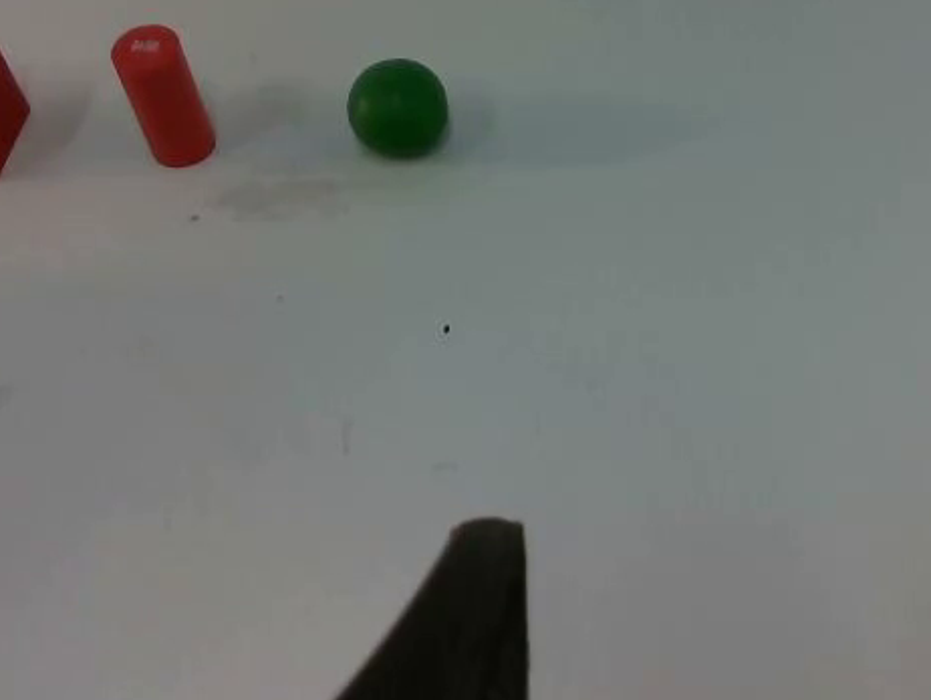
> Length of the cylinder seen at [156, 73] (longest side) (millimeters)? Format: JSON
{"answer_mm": 64}
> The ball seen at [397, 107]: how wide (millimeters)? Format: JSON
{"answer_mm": 42}
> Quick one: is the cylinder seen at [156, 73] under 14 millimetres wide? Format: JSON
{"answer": false}
